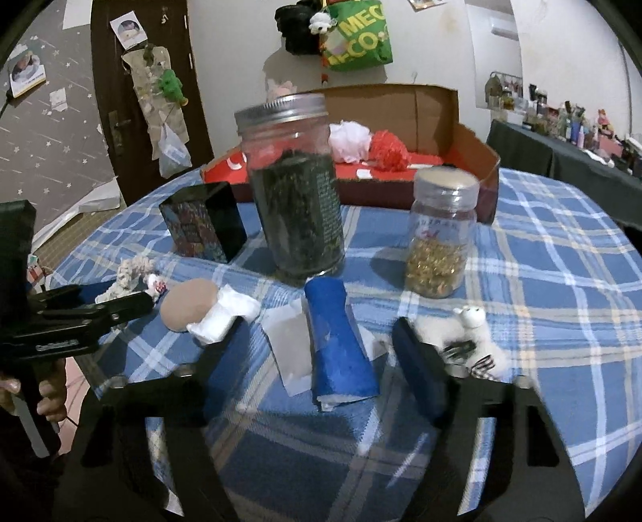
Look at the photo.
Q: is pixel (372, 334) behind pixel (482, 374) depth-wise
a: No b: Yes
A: b
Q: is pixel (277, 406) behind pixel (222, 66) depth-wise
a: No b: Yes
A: a
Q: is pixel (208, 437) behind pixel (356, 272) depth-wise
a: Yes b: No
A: b
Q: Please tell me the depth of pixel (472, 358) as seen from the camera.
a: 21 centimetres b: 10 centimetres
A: b
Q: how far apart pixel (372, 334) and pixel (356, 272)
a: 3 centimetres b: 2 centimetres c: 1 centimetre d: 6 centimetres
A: d
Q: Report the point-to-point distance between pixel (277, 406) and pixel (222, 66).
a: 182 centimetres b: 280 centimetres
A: a
